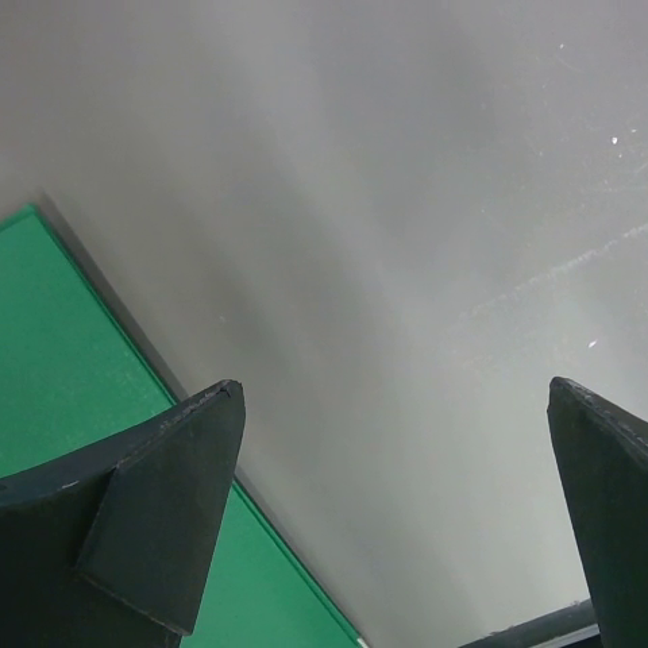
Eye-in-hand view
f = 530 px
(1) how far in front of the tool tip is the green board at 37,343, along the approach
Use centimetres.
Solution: about 6.8 centimetres
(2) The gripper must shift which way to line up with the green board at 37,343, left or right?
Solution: left
